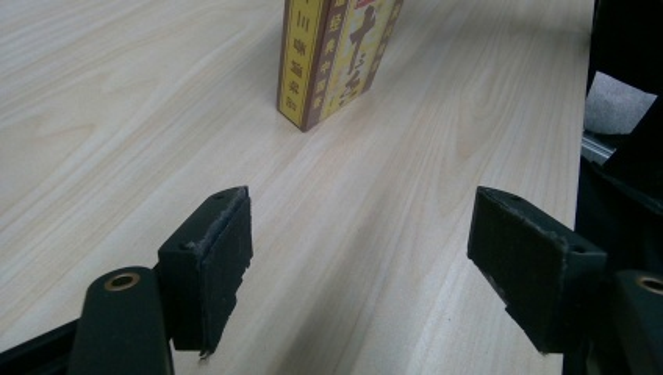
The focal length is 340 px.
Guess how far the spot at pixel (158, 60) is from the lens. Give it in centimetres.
19.3 centimeters.

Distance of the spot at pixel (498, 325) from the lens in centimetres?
14.7 centimeters.

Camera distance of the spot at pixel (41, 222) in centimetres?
13.5 centimeters.

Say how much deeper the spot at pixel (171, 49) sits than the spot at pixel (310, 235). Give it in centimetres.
4.6 centimeters.

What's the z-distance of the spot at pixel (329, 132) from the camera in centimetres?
18.7 centimeters.

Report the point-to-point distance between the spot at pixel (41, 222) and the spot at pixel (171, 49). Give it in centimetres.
11.7 centimeters.

